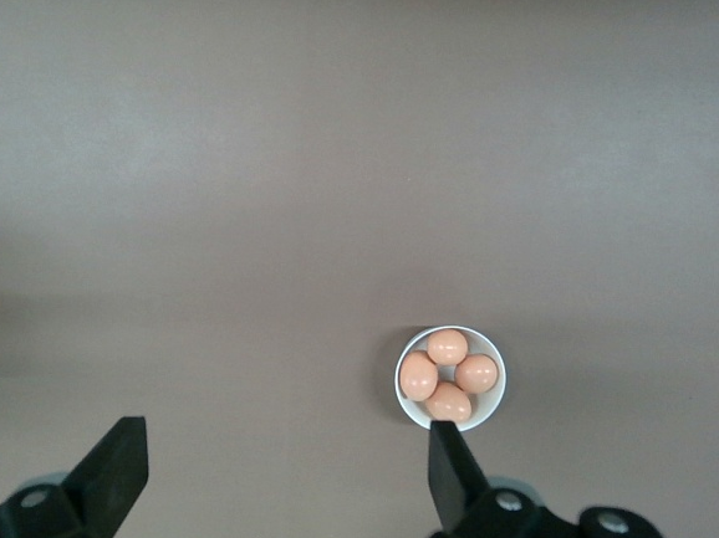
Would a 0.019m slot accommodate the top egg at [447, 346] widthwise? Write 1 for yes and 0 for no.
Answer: 0
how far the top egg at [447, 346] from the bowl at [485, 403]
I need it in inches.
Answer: Around 3.1in.
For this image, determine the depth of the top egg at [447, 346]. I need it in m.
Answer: Around 0.511m.
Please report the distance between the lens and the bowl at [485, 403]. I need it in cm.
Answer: Around 52.1cm.
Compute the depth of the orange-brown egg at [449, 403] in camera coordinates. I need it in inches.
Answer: Around 19.9in.
